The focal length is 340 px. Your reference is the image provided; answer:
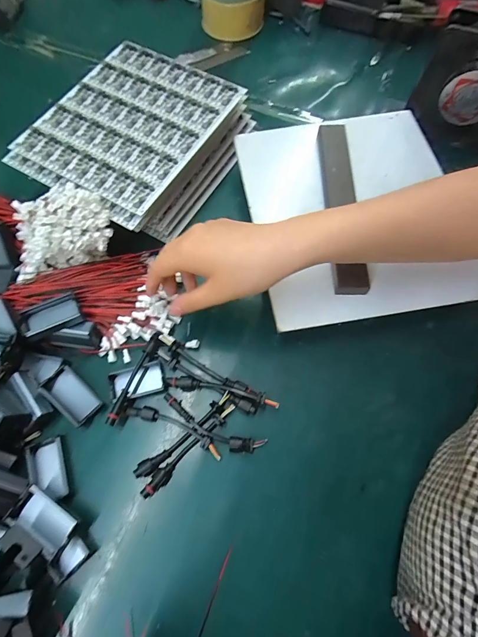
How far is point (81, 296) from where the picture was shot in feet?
1.089

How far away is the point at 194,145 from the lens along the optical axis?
0.357 metres

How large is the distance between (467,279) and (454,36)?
9.94 inches

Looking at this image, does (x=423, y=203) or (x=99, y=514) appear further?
(x=99, y=514)

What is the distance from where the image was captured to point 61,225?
0.304m

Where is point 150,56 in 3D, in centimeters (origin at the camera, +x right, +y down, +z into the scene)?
(-10.6, -31.0, 39.9)

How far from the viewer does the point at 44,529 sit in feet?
0.898

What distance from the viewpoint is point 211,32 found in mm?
517

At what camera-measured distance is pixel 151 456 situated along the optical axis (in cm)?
31.0

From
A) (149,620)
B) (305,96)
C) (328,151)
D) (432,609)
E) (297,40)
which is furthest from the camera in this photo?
(297,40)

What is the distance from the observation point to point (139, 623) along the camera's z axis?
0.843 ft

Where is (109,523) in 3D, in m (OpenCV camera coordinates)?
(-0.113, 0.178, 0.291)

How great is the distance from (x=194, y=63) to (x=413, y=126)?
0.321 meters

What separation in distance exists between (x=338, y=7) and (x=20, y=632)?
79.4 centimetres

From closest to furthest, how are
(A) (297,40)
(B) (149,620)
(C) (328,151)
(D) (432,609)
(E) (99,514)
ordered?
(D) (432,609) → (B) (149,620) → (E) (99,514) → (C) (328,151) → (A) (297,40)

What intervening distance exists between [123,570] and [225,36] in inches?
26.88

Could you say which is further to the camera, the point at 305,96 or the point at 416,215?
the point at 305,96

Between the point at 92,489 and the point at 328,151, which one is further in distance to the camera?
the point at 328,151

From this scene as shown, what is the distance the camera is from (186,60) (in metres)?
0.502

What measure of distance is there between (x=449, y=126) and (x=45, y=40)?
1.944ft

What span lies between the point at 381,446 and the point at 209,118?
37.3 centimetres

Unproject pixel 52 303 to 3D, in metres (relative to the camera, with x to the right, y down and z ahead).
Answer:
(-0.182, -0.015, 0.325)

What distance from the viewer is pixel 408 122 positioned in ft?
1.378
